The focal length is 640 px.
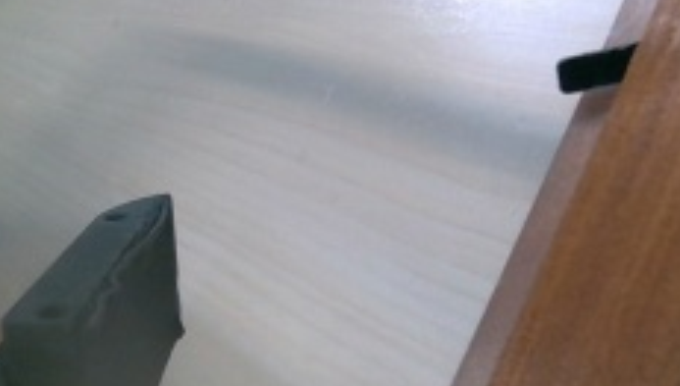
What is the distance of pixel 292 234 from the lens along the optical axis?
20.2cm

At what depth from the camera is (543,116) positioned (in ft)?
0.645

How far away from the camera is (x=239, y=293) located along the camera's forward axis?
194 millimetres

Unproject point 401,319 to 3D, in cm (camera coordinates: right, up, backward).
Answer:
(1.6, -3.4, -17.0)

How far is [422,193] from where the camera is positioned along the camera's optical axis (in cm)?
19.4

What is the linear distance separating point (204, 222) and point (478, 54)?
0.365 feet

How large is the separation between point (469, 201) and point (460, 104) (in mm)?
41

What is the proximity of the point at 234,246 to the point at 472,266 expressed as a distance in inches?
3.07

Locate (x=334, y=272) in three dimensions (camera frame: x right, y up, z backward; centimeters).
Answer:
(-0.2, -2.3, -18.7)

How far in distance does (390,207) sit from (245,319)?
54 mm

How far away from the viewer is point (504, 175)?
0.616 ft

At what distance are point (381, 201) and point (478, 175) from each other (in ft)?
0.099

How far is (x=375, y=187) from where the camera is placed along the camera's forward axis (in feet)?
0.665

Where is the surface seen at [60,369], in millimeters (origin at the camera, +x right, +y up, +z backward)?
(-29, -19, -66)

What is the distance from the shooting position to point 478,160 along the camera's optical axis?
195mm

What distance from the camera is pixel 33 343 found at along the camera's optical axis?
6.6 cm

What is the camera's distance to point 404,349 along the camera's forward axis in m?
0.164

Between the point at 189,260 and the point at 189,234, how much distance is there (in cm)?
1.2
